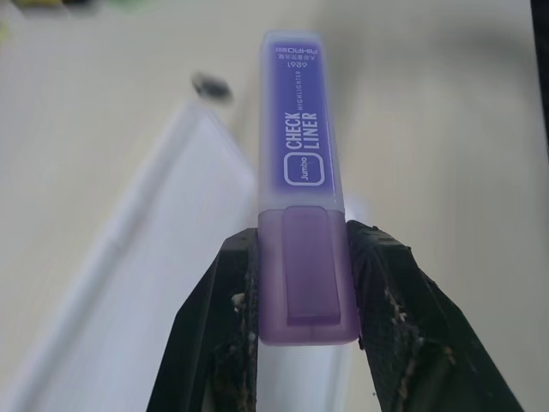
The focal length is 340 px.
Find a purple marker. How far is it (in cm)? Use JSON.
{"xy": [307, 304], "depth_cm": 8.8}
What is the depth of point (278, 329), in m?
0.085
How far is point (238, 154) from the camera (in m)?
0.316
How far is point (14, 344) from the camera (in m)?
0.237
